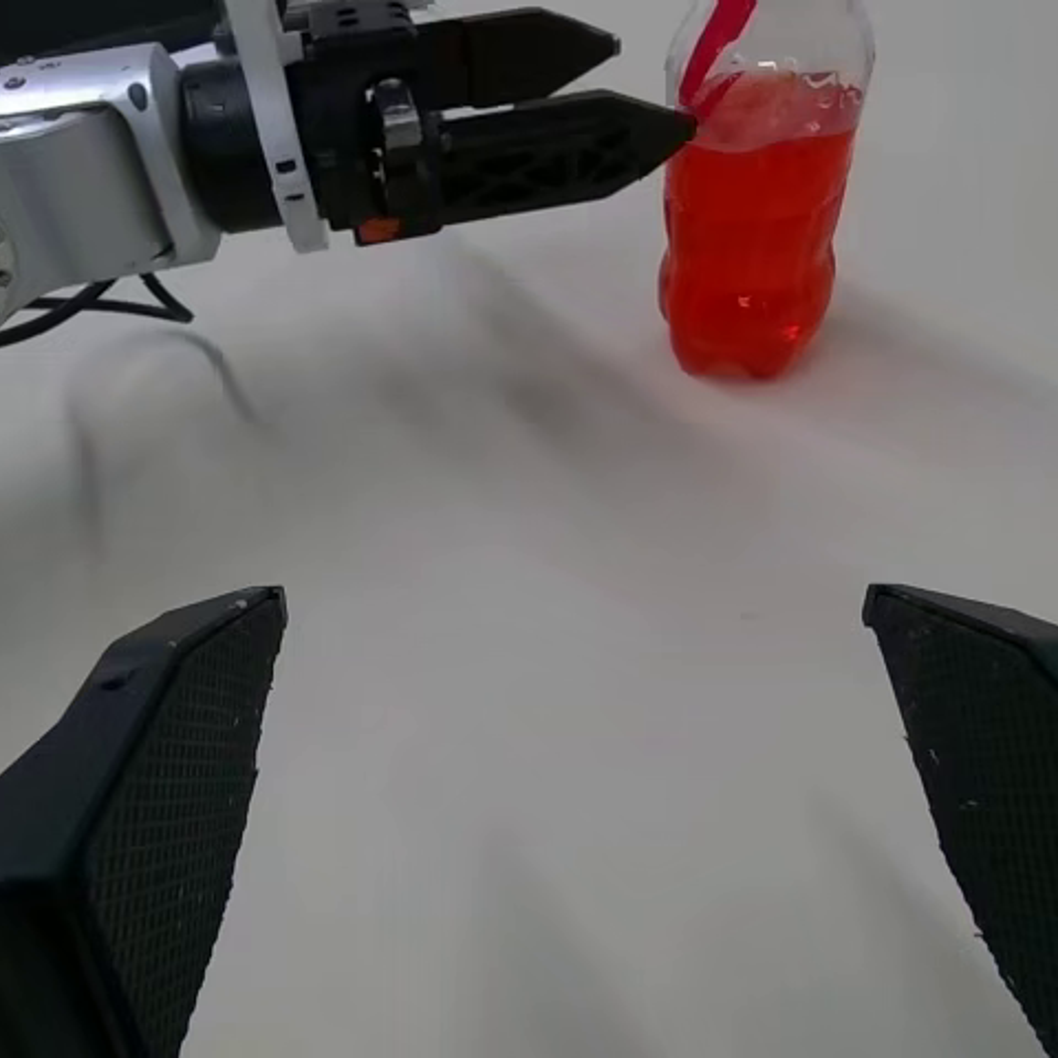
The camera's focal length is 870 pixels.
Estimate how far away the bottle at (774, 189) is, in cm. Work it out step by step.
Real size ≈ 5.4 cm
Edges: (665, 186), (845, 191)
Size in pixels = sqrt((845 - 665)^2 + (191 - 186)^2) = 180 px
Distance = focal length * real size / size in pixels = 870 * 5.4 / 180 = 26.1 cm
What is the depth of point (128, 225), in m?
0.243
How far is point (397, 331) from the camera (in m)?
0.353
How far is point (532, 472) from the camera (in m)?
0.289
